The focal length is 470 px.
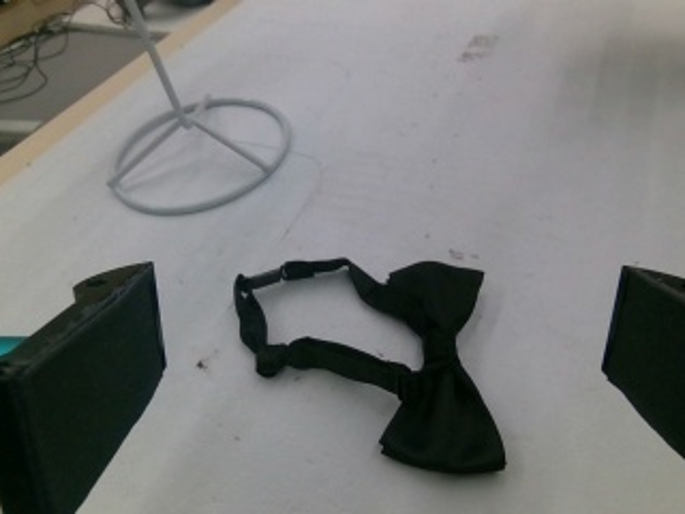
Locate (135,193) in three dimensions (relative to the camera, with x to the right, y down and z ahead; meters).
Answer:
(-0.146, -0.045, 0.326)

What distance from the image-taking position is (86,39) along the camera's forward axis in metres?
2.193

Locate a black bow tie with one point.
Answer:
[418,365]

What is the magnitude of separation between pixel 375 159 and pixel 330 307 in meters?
0.125

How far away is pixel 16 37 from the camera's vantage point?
2.279 metres

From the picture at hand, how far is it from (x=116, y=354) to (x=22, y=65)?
2.628 meters

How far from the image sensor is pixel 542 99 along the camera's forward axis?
0.347 meters

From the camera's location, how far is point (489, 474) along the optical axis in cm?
18.4

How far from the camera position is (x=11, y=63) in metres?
2.123

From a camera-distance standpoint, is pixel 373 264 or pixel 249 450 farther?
pixel 373 264

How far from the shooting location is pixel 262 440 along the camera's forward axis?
0.665 ft

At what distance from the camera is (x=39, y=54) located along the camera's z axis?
2145 millimetres

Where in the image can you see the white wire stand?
(202, 157)

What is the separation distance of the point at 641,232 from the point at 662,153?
0.251ft

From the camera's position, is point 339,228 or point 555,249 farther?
point 339,228

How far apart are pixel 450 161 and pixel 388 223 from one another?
0.070 m

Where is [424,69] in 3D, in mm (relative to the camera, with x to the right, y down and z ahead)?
(70, -159, 394)

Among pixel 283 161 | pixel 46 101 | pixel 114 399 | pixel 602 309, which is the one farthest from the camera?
pixel 46 101

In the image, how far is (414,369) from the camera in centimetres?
21.7
